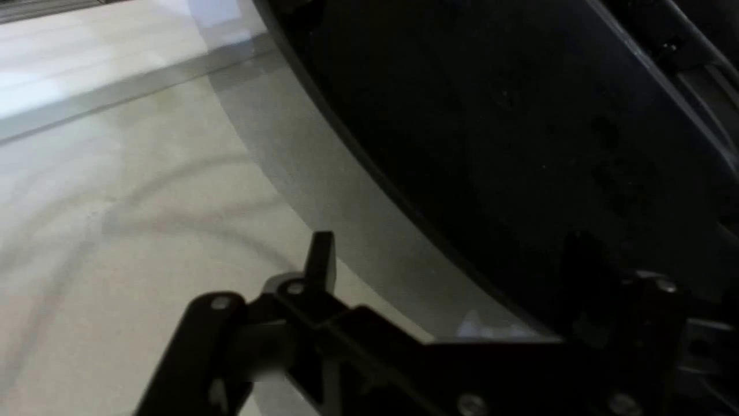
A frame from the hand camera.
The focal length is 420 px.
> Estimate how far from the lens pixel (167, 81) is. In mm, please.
Pixel (167, 81) sits about 220 mm away.
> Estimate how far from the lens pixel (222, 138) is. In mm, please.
Pixel (222, 138) sits about 218 mm away.
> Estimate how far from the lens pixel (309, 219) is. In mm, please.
Pixel (309, 219) sits about 215 mm away.
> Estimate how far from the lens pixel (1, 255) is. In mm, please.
Pixel (1, 255) sits about 166 mm away.
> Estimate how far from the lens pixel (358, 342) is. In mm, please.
Pixel (358, 342) sits about 87 mm away.
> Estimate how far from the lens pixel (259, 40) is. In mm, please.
Pixel (259, 40) sits about 246 mm away.
